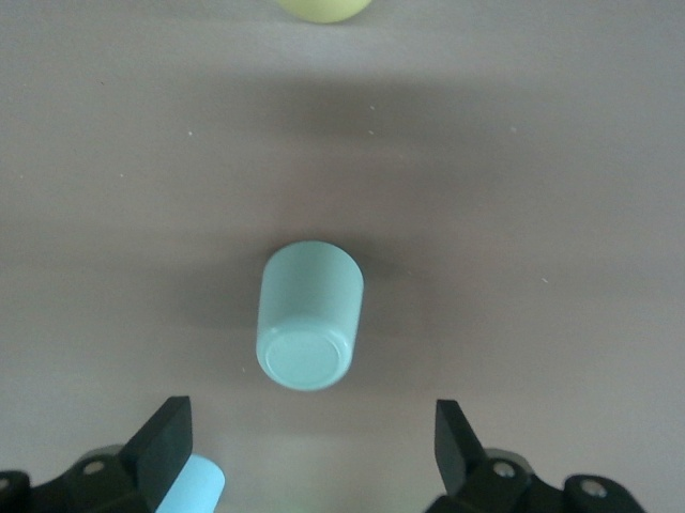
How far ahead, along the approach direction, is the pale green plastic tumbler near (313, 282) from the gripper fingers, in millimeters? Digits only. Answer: 102
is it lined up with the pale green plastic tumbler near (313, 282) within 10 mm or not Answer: no
